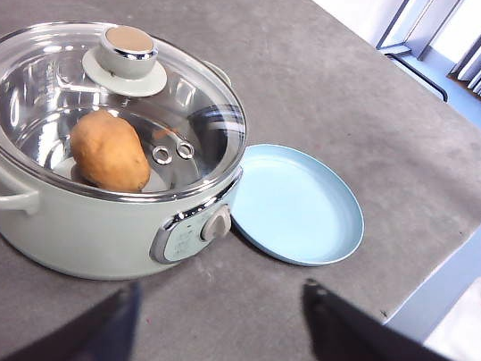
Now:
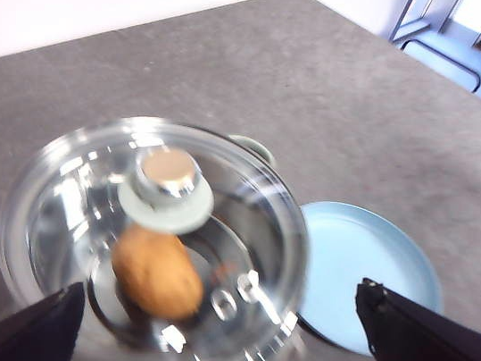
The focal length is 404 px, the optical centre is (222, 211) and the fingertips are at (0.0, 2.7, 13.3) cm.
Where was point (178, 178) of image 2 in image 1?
[136, 50]
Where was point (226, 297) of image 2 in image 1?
[164, 149]
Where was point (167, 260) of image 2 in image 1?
[120, 138]
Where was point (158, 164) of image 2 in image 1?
[121, 36]
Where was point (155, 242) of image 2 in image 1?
[112, 124]
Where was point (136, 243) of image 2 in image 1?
[95, 122]
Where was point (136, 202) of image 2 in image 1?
[97, 68]
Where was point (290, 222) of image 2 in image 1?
[235, 124]
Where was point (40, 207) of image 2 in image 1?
[13, 73]
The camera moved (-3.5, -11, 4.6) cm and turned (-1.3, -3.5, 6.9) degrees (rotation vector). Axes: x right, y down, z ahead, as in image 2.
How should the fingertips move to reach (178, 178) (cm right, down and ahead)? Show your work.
Match in image 1: (136, 50)
Lens distortion: small
Corrected for the turn = (136, 50) rotated by (1.3, 3.5, -6.9) degrees = (142, 51)
Shift in y = 51 - 178 = -127 px
Pixels from centre = 51 - 211 = -160 px
Depth = (focal length * move down - pixels from centre * move ahead) / shift = (404 * (-11) - (-160) * 4.6) / (-127) = (-4444 - (-736)) / (-127) = -3708 / (-127) = 29.2 cm
Right of the camera = (x - centre x) * depth / focal length = (178 - 222) * 29.2 / 404 = -3.2 cm
Down from the camera = (y - centre y) * depth / focal length = (178 - 211) * 29.2 / 404 = -2.4 cm
From the fingertips = (right, down, depth) - fingertips = (-3.2, -2.4, 29.2) - (0.0, 2.7, 13.3) = (-3.2, -5.1, 15.9) cm
Would closing now pinch that exact spot? no
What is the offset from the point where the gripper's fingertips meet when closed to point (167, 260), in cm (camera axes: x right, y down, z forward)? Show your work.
Match in image 1: (120, 138)
Lens distortion: small
Corrected for the turn = (120, 138) rotated by (1.3, 3.5, -6.9) degrees = (137, 141)
Shift in y = 141 - 260 = -119 px
Pixels from centre = 141 - 211 = -70 px
Depth = (focal length * move down - pixels from centre * move ahead) / shift = (404 * (-11) - (-70) * 4.6) / (-119) = (-4444 - (-322)) / (-119) = -4122 / (-119) = 34.6 cm
Right of the camera = (x - centre x) * depth / focal length = (167 - 222) * 34.6 / 404 = -4.7 cm
Down from the camera = (y - centre y) * depth / focal length = (260 - 211) * 34.6 / 404 = 4.2 cm
From the fingertips = (right, down, depth) - fingertips = (-4.7, 4.2, 34.6) - (0.0, 2.7, 13.3) = (-4.7, 1.5, 21.3) cm
Would closing now pinch that exact spot? no
